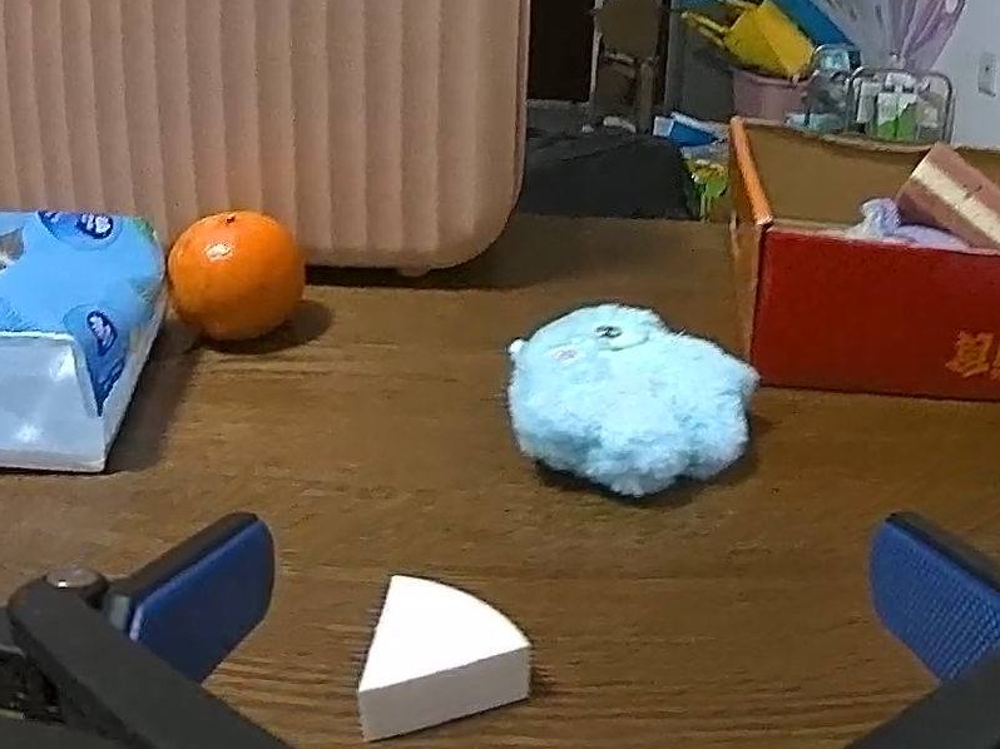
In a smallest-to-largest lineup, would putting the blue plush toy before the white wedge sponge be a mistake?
yes
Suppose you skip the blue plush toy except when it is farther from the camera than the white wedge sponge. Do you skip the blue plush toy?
no
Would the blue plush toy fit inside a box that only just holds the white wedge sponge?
no
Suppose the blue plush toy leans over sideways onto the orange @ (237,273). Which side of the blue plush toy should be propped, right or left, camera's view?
left
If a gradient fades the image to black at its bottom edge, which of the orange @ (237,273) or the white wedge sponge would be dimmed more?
the white wedge sponge
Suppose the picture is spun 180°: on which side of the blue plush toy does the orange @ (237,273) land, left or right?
right
